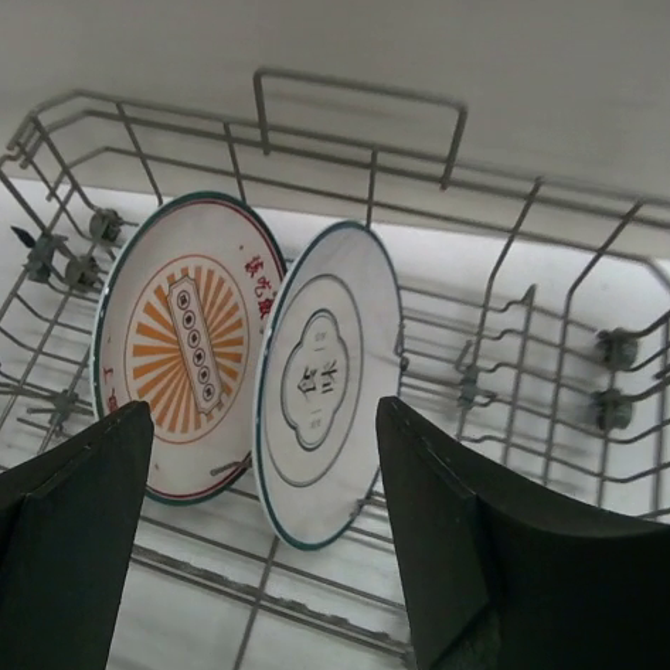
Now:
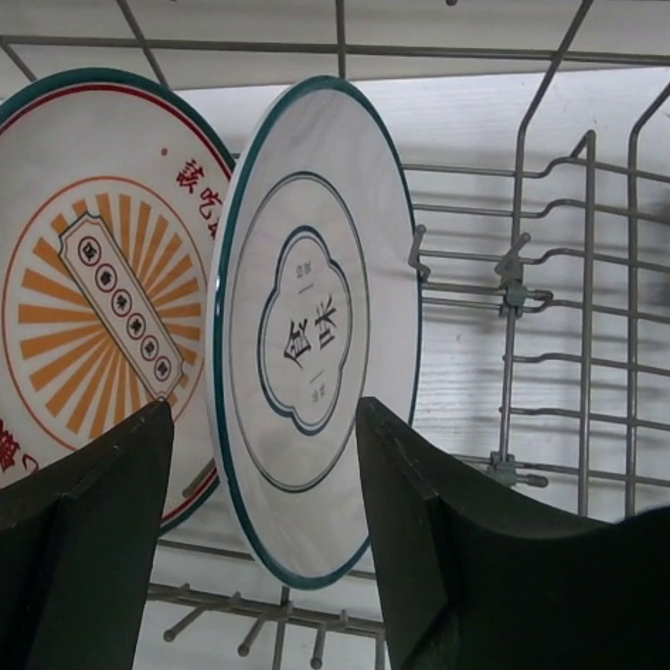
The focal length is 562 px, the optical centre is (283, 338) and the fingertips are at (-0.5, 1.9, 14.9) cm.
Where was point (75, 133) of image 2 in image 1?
[194, 228]
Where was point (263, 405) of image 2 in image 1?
[281, 419]
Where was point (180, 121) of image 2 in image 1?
[256, 230]
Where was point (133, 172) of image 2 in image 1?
[220, 256]
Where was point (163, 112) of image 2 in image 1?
[247, 223]
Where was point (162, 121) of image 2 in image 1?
[244, 228]
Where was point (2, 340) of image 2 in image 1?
[125, 341]
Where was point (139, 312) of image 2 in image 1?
[203, 348]
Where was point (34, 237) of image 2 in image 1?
[156, 283]
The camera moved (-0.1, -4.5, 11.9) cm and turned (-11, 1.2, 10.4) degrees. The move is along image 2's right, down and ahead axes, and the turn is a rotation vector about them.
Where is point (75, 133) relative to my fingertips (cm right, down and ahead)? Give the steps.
Match in image 1: (194, 228)
Lens distortion: small
Without the rotation = (194, 228) rotated by (11, -1.2, -10.4) degrees = (147, 131)
Shift in x = 147 - 75 = 72 px
Pixels from centre = 147 - 283 = -136 px
Depth = (focal length * move right - pixels from centre * move ahead) / shift = (562 * (-0.1) - (-136) * 11.9) / 72 = (-56.2 - (-1618.4)) / 72 = 1562.2 / 72 = 21.7 cm
Right of the camera = (x - centre x) * depth / focal length = (75 - 283) * 21.7 / 562 = -8.0 cm
Down from the camera = (y - centre y) * depth / focal length = (133 - 338) * 21.7 / 562 = -7.9 cm
Offset = (right, down, depth) - fingertips = (-8.0, -7.9, 21.7) - (-0.5, 1.9, 14.9) = (-7.5, -9.8, 6.8) cm
If I closed now, would that point be between the fingertips? no
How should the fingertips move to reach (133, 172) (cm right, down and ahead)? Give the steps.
Match in image 1: (220, 256)
Lens distortion: small
Without the rotation = (220, 256) rotated by (11, -1.2, -10.4) degrees = (180, 156)
Shift in x = 180 - 133 = 47 px
Pixels from centre = 180 - 283 = -103 px
Depth = (focal length * move right - pixels from centre * move ahead) / shift = (562 * (-0.1) - (-103) * 11.9) / 47 = (-56.2 - (-1225.7)) / 47 = 1169.5 / 47 = 24.9 cm
Right of the camera = (x - centre x) * depth / focal length = (133 - 283) * 24.9 / 562 = -6.6 cm
Down from the camera = (y - centre y) * depth / focal length = (172 - 338) * 24.9 / 562 = -7.4 cm
Offset = (right, down, depth) - fingertips = (-6.6, -7.4, 24.9) - (-0.5, 1.9, 14.9) = (-6.1, -9.3, 10.0) cm
If I closed now, would that point be between the fingertips? no
